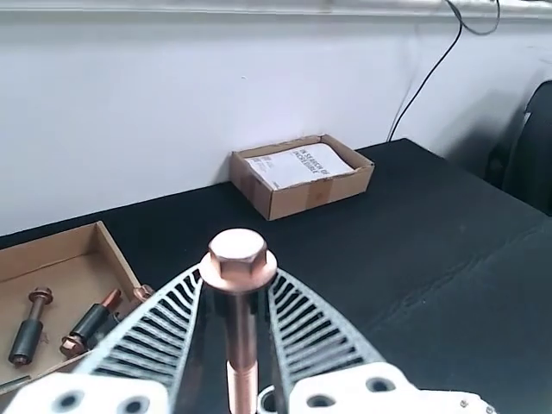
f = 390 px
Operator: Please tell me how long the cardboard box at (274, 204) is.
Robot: 7.8 in
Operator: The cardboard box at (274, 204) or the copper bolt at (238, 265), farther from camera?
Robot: The cardboard box
